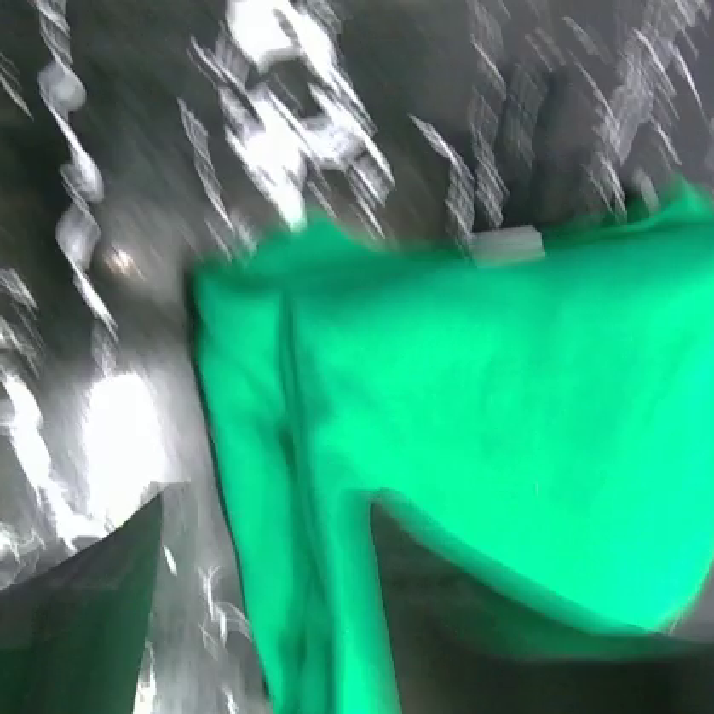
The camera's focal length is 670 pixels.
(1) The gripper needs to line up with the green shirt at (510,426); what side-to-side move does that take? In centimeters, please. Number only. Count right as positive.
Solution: 8.3
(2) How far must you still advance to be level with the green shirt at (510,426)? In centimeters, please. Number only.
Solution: 6.5
